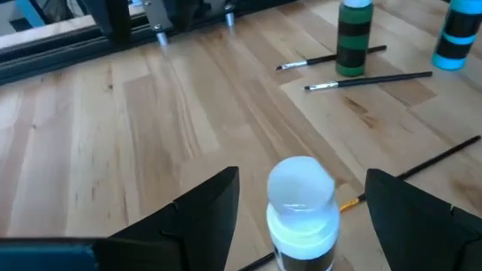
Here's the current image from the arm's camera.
In image coordinates, the green bottle located at (357, 6) lies on the following side of the gripper: right.
the depth move for the green bottle located at (357, 6) to reach the small white-capped paint bottle located at (304, 210), relative to the camera, is closer
Vertical direction of the small white-capped paint bottle located at (304, 210) from the green bottle located at (357, 6) in the frame: down
